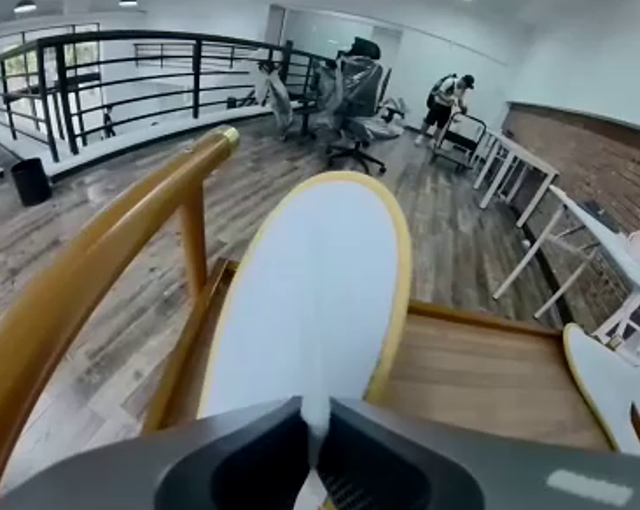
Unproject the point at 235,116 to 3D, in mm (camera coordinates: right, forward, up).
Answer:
(-1042, 3026, 1758)

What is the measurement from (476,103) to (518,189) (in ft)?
8.43

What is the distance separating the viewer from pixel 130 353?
0.74 meters

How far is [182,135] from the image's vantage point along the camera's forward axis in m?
2.37

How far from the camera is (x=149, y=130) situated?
2.15 meters

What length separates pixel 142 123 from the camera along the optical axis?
2.18 m

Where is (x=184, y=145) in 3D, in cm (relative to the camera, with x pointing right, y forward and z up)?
(-122.4, 216.3, 101.7)

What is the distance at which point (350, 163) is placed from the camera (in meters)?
2.67

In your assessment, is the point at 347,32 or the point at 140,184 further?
the point at 347,32

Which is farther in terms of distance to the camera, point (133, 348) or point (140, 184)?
point (133, 348)

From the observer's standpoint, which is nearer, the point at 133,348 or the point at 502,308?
the point at 133,348

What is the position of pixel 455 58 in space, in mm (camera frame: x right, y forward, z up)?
(2627, 4188, 3822)

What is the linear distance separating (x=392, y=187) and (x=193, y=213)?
8.032 ft

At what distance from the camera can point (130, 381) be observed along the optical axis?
0.68 metres

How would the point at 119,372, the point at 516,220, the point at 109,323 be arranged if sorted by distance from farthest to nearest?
the point at 516,220, the point at 109,323, the point at 119,372

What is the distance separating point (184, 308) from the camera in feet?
3.10

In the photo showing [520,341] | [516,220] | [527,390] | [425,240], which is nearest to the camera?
[527,390]

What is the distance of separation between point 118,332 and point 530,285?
2.55 meters

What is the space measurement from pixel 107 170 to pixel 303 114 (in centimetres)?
183.2

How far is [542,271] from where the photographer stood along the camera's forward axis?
1.98 meters

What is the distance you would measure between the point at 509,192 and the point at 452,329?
13.013ft

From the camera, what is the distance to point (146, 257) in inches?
42.77

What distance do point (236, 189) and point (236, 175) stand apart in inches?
9.03
